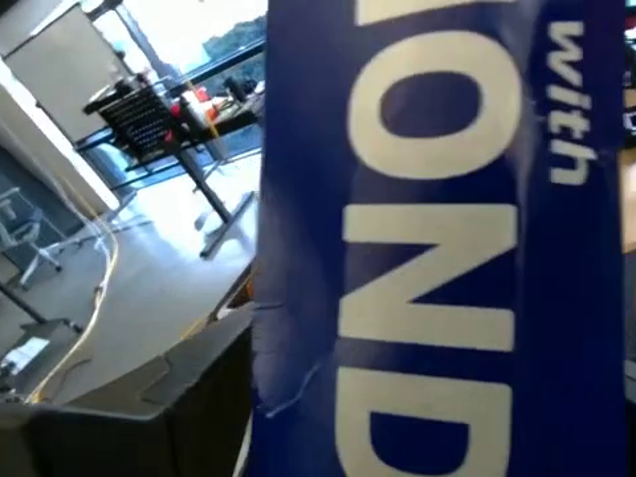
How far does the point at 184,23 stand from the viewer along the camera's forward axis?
341.0cm

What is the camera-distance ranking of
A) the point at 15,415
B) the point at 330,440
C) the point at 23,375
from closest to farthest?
the point at 15,415 → the point at 330,440 → the point at 23,375

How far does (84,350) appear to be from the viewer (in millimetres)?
2747

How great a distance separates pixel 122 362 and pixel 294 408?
2675 mm

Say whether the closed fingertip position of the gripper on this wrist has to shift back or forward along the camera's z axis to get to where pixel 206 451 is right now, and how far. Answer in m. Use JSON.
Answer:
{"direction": "back", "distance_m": 0.038}

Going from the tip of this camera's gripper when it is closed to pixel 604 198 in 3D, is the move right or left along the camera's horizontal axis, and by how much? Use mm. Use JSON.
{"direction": "right", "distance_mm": 21}

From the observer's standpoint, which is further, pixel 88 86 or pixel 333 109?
pixel 88 86

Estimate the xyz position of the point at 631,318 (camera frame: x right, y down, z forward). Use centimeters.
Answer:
(29.1, 7.4, 38.3)

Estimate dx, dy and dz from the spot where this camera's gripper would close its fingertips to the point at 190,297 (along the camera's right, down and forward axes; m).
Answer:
(-0.793, 0.340, 2.531)

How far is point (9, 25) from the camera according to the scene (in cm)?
357.8

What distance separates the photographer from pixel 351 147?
0.194ft

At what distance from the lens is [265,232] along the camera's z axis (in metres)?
0.063

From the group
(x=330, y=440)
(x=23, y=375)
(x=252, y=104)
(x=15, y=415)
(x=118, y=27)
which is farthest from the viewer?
(x=118, y=27)

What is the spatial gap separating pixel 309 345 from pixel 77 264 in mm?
4622

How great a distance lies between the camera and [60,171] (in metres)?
4.223

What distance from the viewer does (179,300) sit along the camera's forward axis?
267.4 centimetres

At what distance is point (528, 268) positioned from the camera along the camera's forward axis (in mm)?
52

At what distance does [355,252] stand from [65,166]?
15.991 feet

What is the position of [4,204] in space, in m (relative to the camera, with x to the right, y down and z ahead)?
(-2.858, -0.308, 3.974)

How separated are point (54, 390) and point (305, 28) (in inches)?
120.21

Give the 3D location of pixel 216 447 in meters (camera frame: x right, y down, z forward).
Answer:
(-0.018, 0.037, 0.075)

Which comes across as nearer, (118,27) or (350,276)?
(350,276)

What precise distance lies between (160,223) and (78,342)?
1.363m

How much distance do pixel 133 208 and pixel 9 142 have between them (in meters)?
1.208

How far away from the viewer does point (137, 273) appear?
130.36 inches

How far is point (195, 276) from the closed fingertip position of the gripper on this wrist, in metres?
2.859

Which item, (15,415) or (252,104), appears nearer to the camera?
(15,415)
